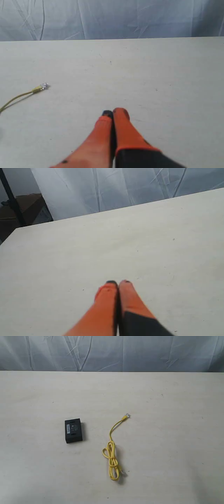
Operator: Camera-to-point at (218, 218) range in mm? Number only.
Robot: 508
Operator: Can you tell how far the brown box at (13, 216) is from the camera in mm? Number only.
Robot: 879
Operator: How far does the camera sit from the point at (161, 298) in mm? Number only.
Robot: 352
